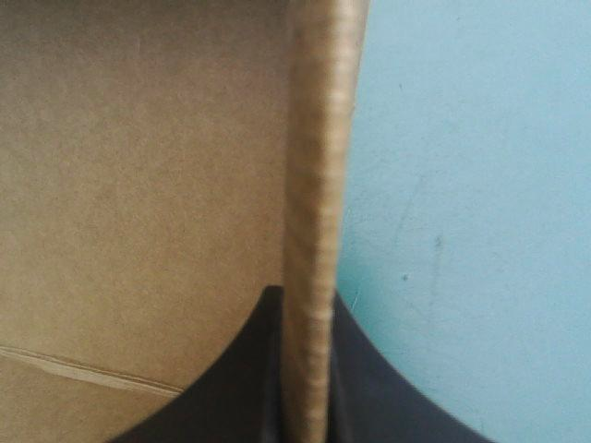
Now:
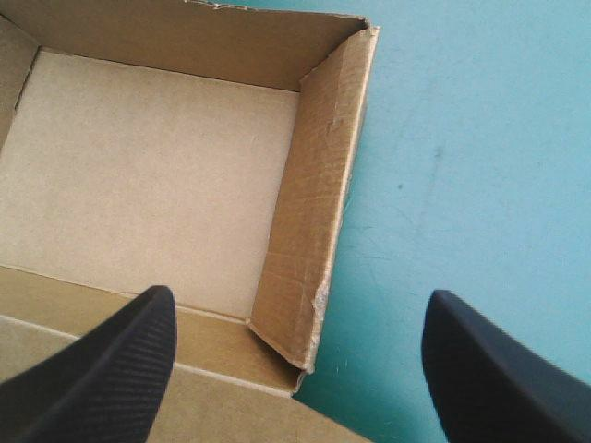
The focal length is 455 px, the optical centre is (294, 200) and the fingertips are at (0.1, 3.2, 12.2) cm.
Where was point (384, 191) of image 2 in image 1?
[390, 283]
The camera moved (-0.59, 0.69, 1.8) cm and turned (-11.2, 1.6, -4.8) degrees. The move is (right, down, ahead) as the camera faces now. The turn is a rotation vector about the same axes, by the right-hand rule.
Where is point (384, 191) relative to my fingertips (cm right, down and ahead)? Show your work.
Same point in image 1: (390, 283)
Lens distortion: small
With the camera's turn undone = (390, 283) rotated by (11.2, -1.6, 4.8) degrees = (372, 200)
Shift in x = 372 − 384 = -12 px
Pixels from centre = 372 − 294 = 78 px
Depth = (focal length × move right − pixels from centre × move ahead) / shift = (455 × (-0.59) − 78 × 1.8) / (-12) = (-268.45 − 140.4) / (-12) = -408.85 / (-12) = 34.1 cm
Right of the camera = (x − centre x) × depth / focal length = (384 − 294) × 34.1 / 455 = 6.7 cm
Down from the camera = (y − centre y) × depth / focal length = (191 − 200) × 34.1 / 455 = -0.7 cm
From the fingertips = (right, down, depth) − fingertips = (6.7, -0.7, 34.1) − (0.1, 3.2, 12.2) = (6.6, -3.9, 21.9) cm
Would the fingertips close on that exact spot? no
